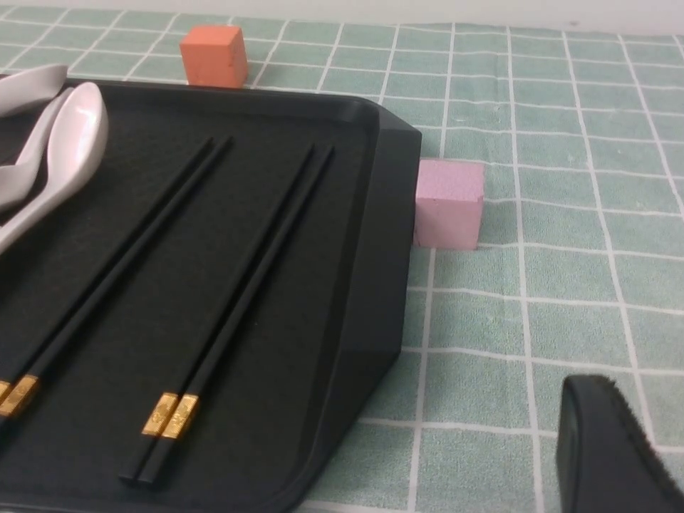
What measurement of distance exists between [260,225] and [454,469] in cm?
18.1

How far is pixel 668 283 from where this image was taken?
341mm

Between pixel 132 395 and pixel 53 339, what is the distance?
5.8cm

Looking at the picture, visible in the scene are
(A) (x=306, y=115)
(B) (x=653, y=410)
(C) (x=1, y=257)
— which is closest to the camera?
(B) (x=653, y=410)

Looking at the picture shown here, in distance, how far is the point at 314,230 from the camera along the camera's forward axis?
0.371 m

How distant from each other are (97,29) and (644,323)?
0.557m

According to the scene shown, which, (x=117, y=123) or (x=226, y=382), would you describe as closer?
(x=226, y=382)

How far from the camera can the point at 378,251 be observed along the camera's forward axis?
312 millimetres

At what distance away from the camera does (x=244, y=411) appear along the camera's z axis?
28.1cm

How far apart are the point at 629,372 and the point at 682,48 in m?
0.407

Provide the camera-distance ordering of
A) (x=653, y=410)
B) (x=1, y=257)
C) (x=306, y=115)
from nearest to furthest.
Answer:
(x=653, y=410), (x=1, y=257), (x=306, y=115)

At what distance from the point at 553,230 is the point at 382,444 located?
18.2cm

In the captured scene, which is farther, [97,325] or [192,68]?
[192,68]

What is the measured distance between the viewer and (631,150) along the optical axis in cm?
44.6

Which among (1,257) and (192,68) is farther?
(192,68)

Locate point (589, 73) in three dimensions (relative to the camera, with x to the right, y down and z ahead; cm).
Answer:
(21.1, -15.7, 53.9)

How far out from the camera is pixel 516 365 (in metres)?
0.301

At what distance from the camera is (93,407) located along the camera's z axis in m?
0.289

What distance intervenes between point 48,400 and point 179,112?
25.2cm

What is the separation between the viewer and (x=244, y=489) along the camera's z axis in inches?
9.98

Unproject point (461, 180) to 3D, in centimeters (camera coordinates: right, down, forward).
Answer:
(6.6, -4.2, 35.4)

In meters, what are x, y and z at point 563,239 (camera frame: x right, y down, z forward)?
(0.131, -0.010, 0.374)

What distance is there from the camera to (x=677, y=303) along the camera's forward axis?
1.080 ft
